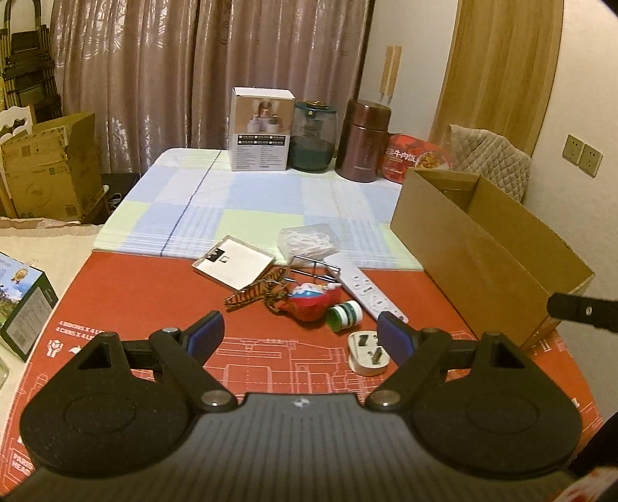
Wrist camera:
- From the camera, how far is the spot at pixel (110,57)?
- around 107.0 cm
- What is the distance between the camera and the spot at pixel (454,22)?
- around 55.4 cm
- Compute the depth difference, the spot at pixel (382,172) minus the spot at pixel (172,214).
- around 25.6 cm
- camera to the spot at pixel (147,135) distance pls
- around 142.0 cm
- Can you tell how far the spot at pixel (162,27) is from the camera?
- around 105.7 cm
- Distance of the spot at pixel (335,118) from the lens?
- around 64.6 cm
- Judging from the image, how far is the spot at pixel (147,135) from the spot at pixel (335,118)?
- around 128.9 cm
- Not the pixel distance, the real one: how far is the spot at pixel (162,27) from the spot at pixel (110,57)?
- around 34.0 cm
